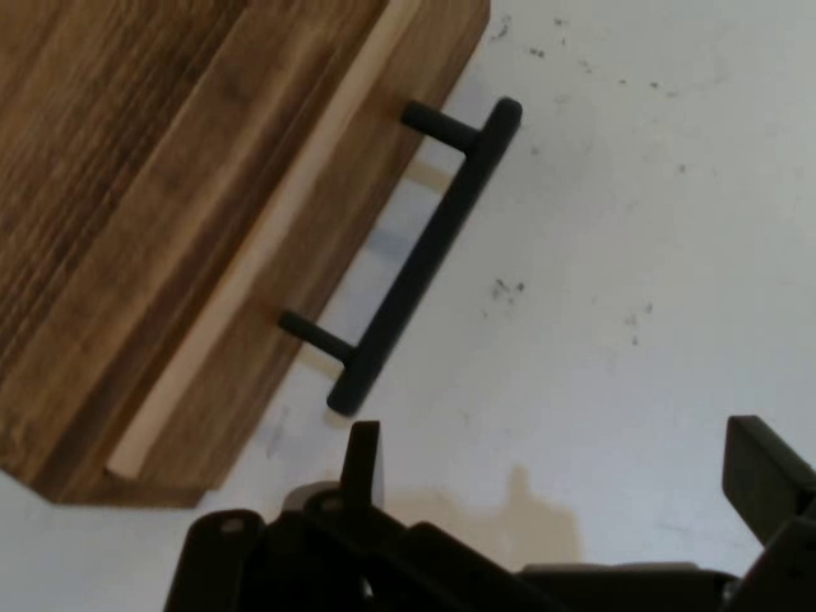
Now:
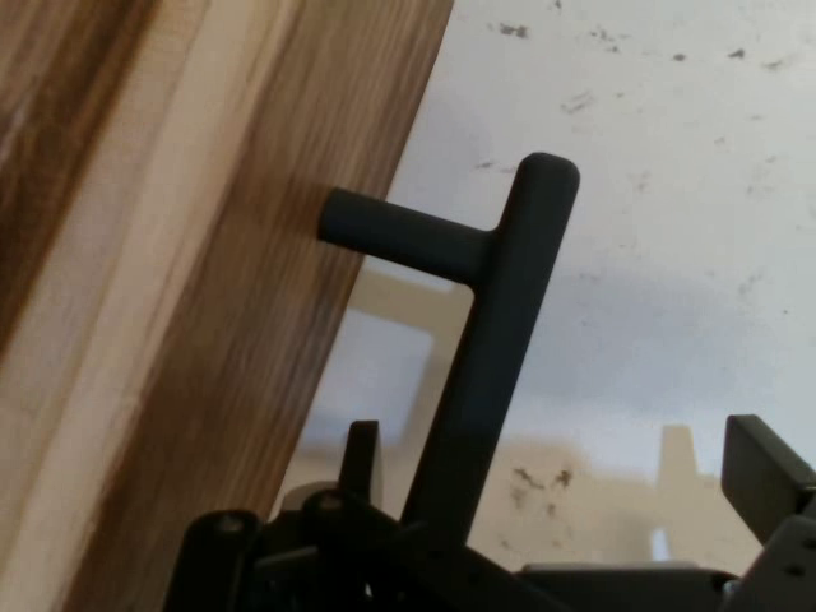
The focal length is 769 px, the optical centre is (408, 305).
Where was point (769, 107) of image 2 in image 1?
[664, 116]
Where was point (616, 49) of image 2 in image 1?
[590, 71]
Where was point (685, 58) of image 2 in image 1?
[625, 82]
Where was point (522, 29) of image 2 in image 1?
[541, 53]
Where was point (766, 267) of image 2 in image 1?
[643, 198]
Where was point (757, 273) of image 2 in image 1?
[637, 200]
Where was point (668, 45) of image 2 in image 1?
[618, 75]
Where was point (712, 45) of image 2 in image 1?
[641, 78]
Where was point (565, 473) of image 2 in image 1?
[517, 284]
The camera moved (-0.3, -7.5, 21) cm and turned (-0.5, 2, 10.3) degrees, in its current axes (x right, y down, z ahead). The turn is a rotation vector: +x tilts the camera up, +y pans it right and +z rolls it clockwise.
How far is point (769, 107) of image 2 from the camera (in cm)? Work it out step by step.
Match in image 1: (664, 116)
Lens distortion: small
Without the rotation = (664, 116) rotated by (0.5, -2, -10.3) degrees = (597, 71)
Shift in x = 597 - 769 = -172 px
Pixels from centre = 597 - 408 = 189 px
Depth = (focal length * move right - pixels from centre * move ahead) / shift = (769 * (-0.3) - 189 * 21) / (-172) = (-230.7 - 3969) / (-172) = -4199.7 / (-172) = 24.4 cm
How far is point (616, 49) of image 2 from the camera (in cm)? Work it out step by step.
Match in image 1: (590, 71)
Lens distortion: small
Without the rotation = (590, 71) rotated by (0.5, -2, -10.3) degrees = (517, 39)
Shift in x = 517 - 616 = -99 px
Pixels from centre = 517 - 408 = 109 px
Depth = (focal length * move right - pixels from centre * move ahead) / shift = (769 * (-0.3) - 109 * 21) / (-99) = (-230.7 - 2289) / (-99) = -2519.7 / (-99) = 25.5 cm
